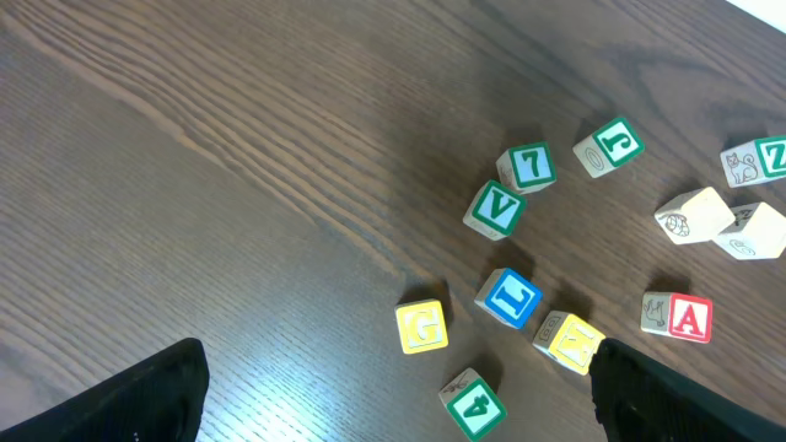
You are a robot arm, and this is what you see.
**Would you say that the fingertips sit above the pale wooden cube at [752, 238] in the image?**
no

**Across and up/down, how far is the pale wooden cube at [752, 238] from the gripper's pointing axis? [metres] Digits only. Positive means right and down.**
0.252, 0.062

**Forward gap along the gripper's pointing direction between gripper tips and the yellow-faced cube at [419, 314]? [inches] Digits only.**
5.4

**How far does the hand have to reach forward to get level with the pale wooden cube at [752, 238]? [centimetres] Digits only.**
17.6

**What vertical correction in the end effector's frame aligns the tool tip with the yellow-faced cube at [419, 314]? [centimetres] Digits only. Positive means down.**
9.8

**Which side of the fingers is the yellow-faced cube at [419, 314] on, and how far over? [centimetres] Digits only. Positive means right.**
1.6

